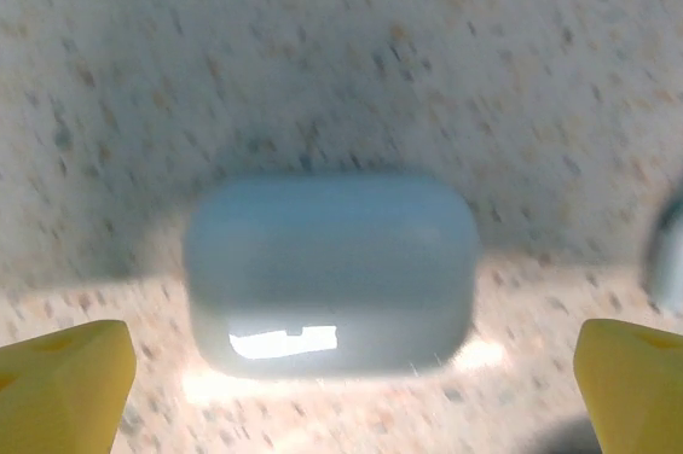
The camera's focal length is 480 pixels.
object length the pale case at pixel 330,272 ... 6 centimetres
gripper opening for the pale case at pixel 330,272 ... 4 centimetres
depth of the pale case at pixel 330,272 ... 9 centimetres
